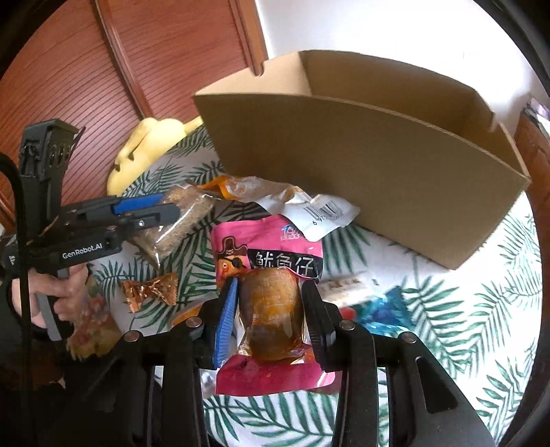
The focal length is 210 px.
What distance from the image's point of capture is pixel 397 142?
104mm

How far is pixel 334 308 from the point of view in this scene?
91 millimetres

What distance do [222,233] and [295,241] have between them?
4.9 centimetres

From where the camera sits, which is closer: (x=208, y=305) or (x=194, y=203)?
(x=208, y=305)

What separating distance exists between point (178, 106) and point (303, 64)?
0.71 meters

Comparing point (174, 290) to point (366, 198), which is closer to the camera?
point (366, 198)

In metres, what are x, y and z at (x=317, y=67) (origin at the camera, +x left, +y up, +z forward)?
(-0.083, 0.276, 0.281)

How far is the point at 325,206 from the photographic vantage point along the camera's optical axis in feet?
0.52

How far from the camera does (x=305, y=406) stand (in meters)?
0.11

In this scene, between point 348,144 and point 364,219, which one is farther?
point 364,219

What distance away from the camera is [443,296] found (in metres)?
0.14

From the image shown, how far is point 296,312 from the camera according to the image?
0.336ft

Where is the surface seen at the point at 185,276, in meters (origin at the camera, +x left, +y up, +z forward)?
(0.086, -0.049, 0.201)

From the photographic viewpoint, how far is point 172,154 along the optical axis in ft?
1.19

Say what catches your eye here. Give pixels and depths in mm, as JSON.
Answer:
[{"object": "pink squid pouch", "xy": [272, 261], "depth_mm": 127}]

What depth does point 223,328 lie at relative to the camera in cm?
8.1

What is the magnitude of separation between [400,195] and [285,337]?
124 mm

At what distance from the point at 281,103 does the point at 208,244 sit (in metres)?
0.16
